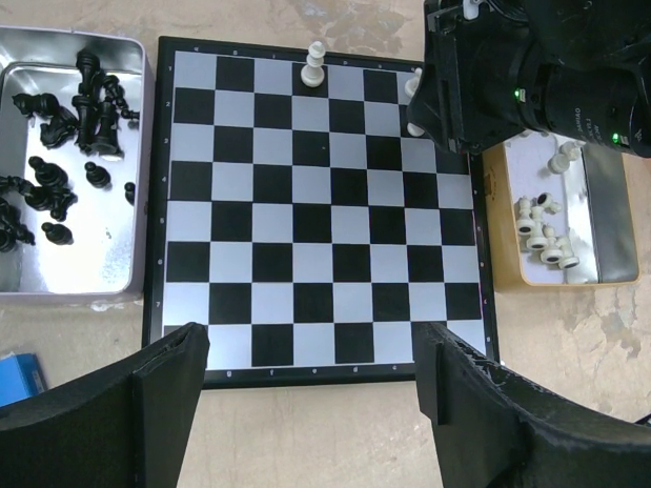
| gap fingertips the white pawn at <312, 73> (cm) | 29.2 |
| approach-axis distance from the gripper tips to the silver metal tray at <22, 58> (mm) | 265 |
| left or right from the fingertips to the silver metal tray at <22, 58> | left |
